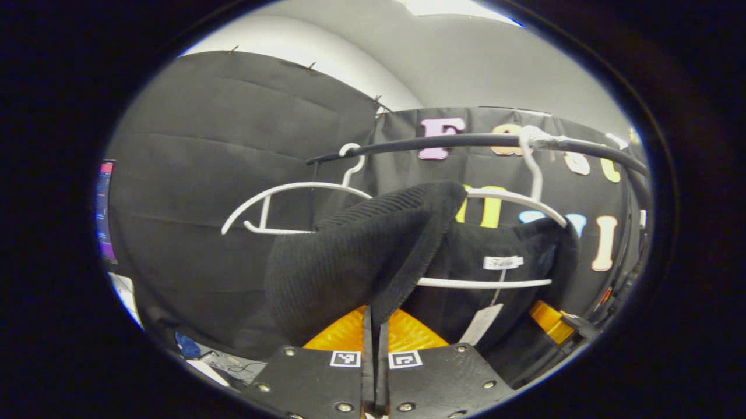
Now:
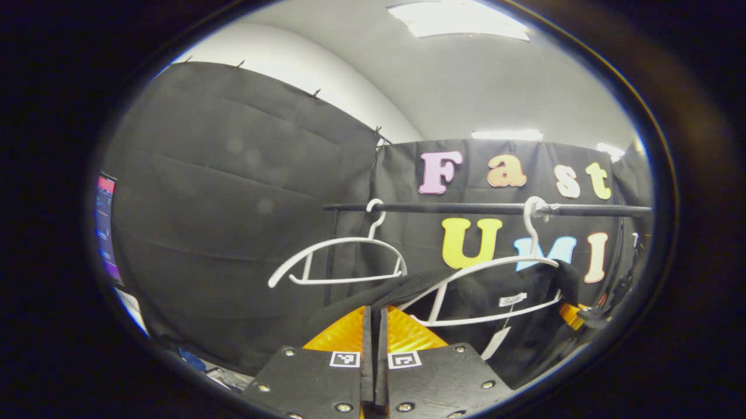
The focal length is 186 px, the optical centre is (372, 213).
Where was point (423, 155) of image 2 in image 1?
[423, 121]
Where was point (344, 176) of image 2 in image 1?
[341, 142]
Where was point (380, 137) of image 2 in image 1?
[379, 105]
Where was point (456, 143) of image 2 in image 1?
[459, 111]
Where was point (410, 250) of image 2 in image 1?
hidden
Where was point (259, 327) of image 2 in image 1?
[252, 298]
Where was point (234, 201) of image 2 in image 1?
[227, 169]
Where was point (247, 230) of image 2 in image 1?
[240, 197]
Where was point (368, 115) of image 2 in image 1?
[368, 85]
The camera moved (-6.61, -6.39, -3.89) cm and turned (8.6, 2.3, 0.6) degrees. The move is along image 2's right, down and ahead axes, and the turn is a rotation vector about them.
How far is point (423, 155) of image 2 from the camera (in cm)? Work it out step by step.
Match in image 1: (423, 121)
Lens distortion: too large to triangulate
Depth: about 117.7 cm
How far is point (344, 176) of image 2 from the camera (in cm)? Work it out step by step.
Match in image 1: (341, 142)
Lens distortion: too large to triangulate
Depth: about 115.9 cm
